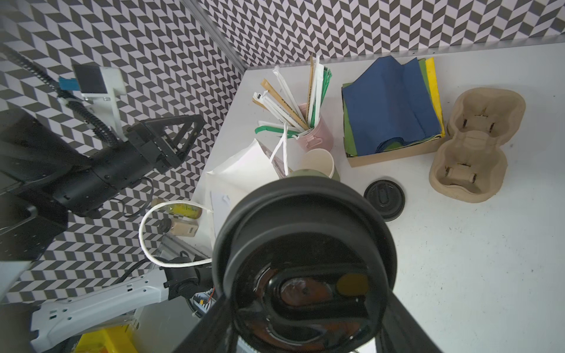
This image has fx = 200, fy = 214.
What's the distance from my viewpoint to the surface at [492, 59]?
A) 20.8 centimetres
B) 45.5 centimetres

B

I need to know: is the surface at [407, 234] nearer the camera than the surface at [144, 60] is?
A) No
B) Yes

B

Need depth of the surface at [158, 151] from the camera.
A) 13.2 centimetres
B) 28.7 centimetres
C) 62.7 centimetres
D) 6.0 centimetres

B

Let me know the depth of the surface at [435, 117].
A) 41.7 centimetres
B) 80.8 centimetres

A

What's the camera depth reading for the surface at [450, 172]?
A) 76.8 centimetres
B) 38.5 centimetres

B

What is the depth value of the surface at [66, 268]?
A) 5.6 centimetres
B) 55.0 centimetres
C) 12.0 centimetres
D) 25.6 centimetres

B

